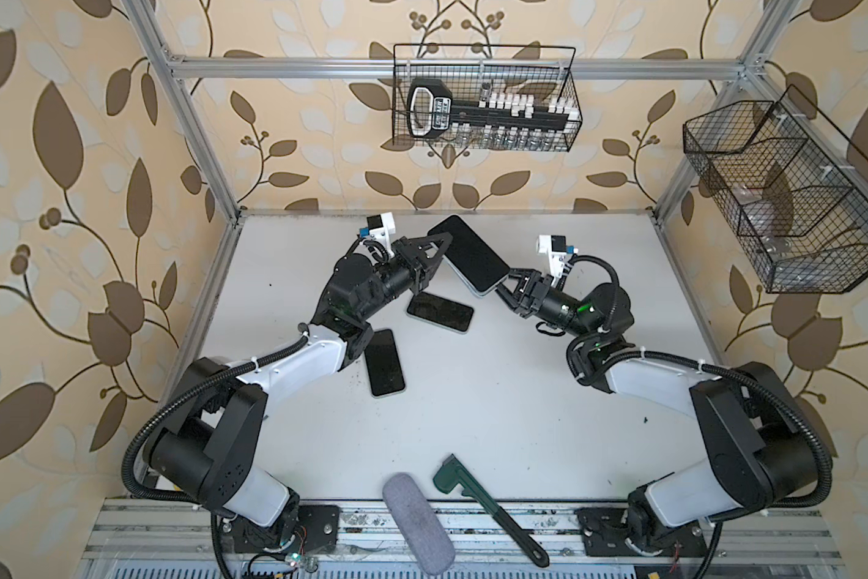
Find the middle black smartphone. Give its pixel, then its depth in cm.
(419, 301), 104.6 cm
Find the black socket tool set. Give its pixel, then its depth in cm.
(493, 120), 85.0 cm
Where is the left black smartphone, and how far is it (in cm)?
(382, 358), 95.1 cm
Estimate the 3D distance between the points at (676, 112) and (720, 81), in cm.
9.8
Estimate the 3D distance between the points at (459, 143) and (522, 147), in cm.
12.8
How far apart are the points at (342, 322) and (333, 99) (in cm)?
56.5
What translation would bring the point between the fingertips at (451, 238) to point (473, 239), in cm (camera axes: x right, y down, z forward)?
3.7, 0.1, -0.4
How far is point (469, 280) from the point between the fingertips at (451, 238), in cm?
8.6
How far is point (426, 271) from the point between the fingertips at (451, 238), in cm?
8.7
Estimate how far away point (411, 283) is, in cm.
72.5
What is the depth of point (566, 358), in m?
0.71
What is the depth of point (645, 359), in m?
0.61
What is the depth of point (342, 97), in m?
1.00
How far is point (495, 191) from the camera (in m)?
1.21
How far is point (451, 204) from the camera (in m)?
1.25
